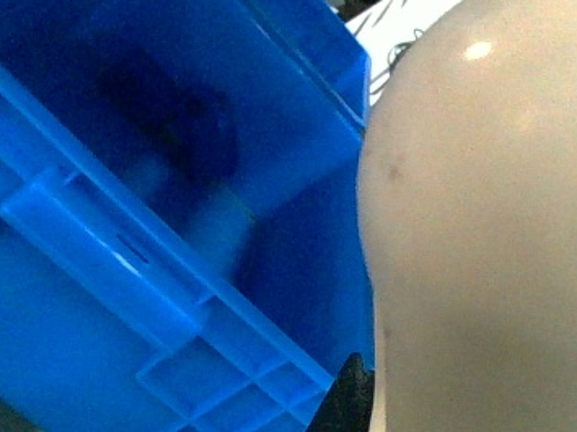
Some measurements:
I wonder if the spot at pixel (160, 330) is further away from the camera than the spot at pixel (488, 423). Return a boolean.
True
Estimate how far from the lens the spot at pixel (287, 189) is. [cm]
71.7 centimeters
Tell me how far into the scene the spot at pixel (15, 364) sits, measured from the camera. [cm]
35.3 centimeters
Which is closer to the camera if you compare the spot at pixel (114, 188) and the spot at pixel (321, 96)?
The spot at pixel (114, 188)
What is the depth value of the spot at pixel (328, 25), in cm?
94.0 centimeters
